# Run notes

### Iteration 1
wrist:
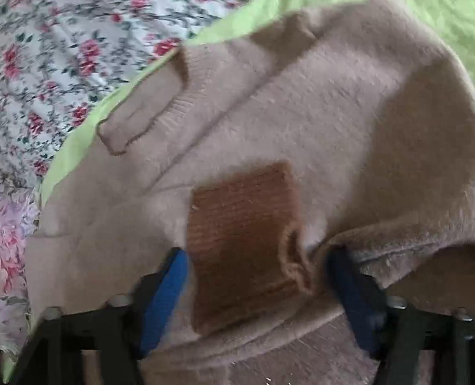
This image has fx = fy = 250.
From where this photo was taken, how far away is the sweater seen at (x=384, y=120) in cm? 11.0 centimeters
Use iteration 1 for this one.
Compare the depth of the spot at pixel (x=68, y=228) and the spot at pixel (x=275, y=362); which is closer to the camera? the spot at pixel (x=275, y=362)
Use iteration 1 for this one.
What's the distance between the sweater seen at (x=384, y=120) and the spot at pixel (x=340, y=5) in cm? 10.5 centimeters

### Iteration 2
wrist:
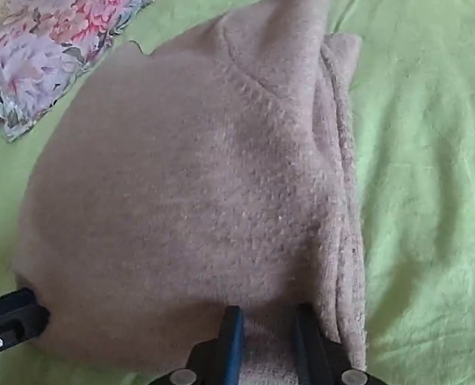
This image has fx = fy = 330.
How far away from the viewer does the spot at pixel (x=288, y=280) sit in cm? 10.8 centimeters
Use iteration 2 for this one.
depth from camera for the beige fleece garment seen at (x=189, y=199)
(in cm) 13.2 centimeters
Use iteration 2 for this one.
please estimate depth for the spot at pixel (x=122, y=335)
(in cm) 12.5 centimeters
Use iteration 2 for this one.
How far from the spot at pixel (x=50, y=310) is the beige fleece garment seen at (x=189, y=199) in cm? 10.0 centimeters
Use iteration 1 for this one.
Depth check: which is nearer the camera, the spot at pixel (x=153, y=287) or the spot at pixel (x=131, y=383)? the spot at pixel (x=131, y=383)
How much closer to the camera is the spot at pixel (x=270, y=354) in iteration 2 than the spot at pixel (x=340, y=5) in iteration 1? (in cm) 3.6 centimeters
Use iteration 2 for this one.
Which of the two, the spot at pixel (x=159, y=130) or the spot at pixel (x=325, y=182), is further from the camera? the spot at pixel (x=159, y=130)
